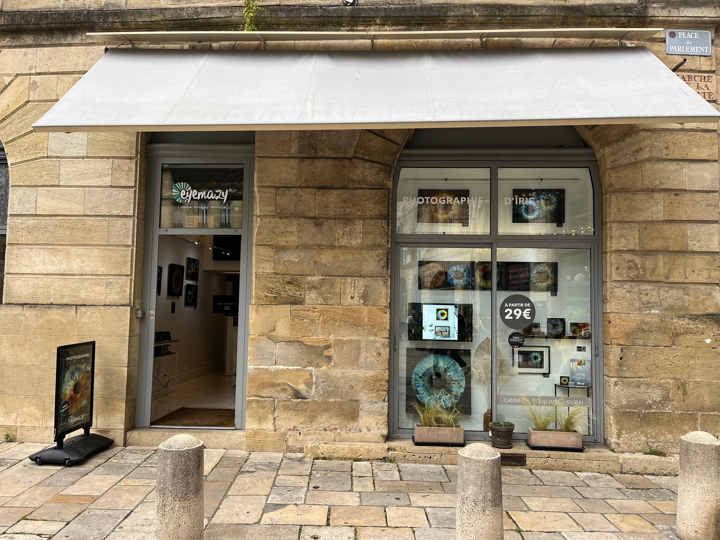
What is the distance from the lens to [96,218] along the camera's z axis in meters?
6.28

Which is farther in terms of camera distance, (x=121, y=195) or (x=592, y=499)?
(x=121, y=195)

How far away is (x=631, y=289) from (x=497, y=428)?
7.36 feet

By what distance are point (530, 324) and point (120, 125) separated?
16.6 feet

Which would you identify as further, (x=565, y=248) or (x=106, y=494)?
(x=565, y=248)

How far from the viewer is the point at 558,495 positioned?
4871 millimetres

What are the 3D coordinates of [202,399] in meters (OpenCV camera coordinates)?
(-2.59, 2.12, 8.36)

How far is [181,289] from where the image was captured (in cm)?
927

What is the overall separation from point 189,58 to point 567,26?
4513mm

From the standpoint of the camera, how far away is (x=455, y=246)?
6.45 metres

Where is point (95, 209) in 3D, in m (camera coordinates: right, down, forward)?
(-3.26, -0.75, 6.28)

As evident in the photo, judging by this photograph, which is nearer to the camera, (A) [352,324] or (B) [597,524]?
(B) [597,524]

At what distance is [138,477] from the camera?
16.7 feet

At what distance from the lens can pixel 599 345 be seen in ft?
20.3

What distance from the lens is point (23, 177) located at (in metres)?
6.38

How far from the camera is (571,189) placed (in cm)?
646

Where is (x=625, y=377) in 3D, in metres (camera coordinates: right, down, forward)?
(3.04, 1.23, 5.82)

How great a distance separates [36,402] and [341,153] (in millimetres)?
4737

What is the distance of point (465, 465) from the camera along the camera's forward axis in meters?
3.51

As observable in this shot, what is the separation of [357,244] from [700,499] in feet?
13.1

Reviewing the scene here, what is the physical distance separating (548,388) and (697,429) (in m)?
1.58
